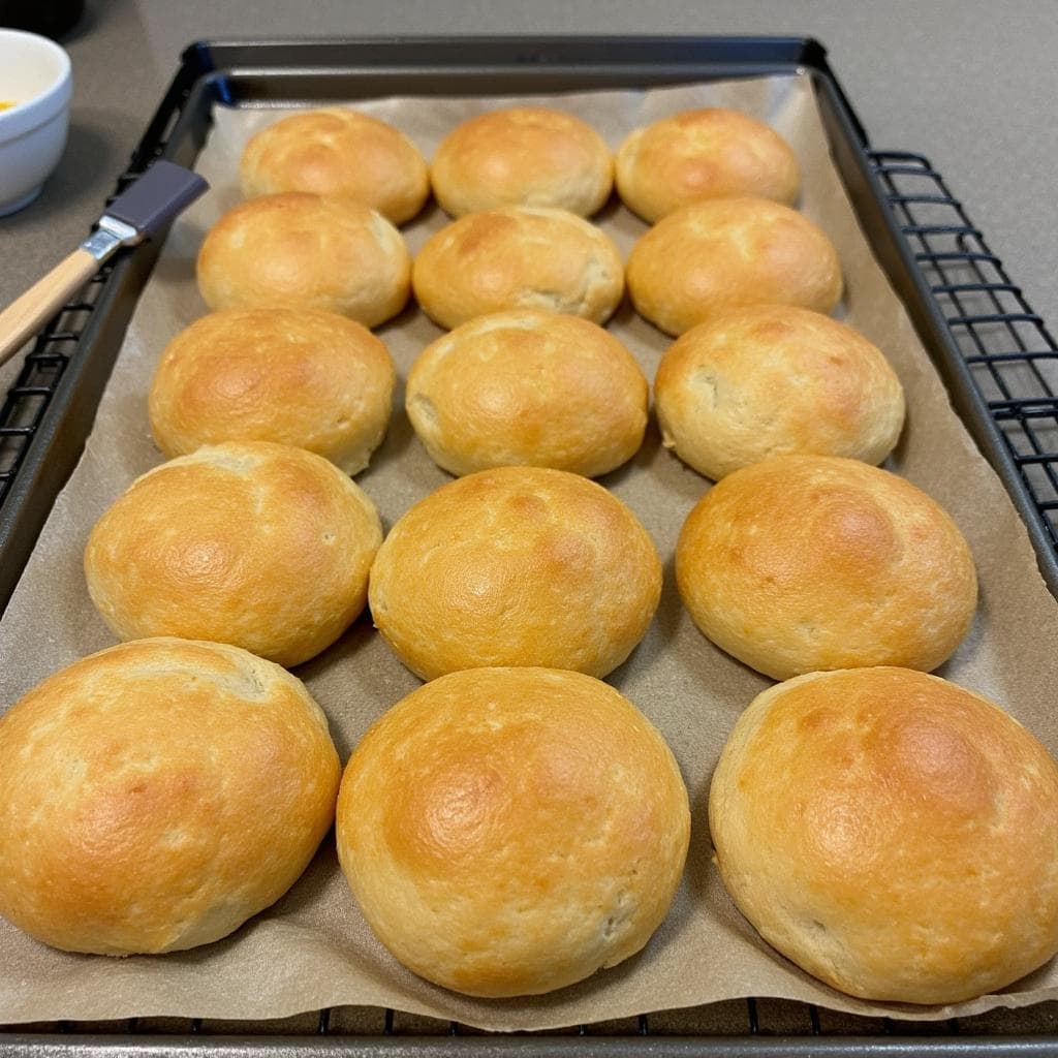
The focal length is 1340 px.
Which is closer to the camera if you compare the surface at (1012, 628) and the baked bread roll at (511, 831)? the baked bread roll at (511, 831)
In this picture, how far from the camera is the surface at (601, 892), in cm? 33.8cm
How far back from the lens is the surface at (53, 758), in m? 0.352m
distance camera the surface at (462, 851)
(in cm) 33.8cm
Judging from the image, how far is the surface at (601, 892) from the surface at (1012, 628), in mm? 167mm
